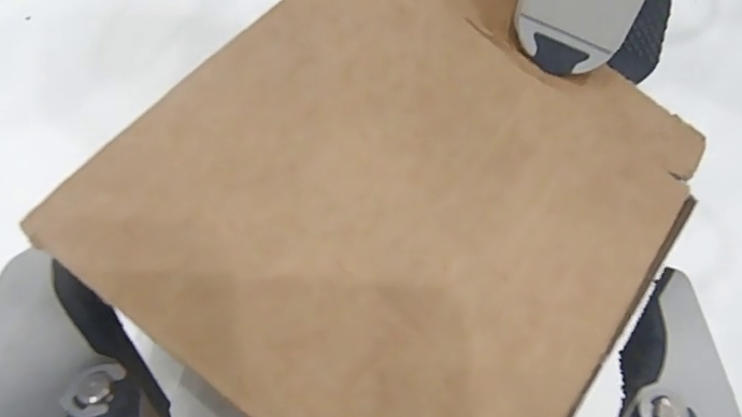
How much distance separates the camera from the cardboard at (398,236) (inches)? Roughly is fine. 3 in
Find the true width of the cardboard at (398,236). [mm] 88 mm
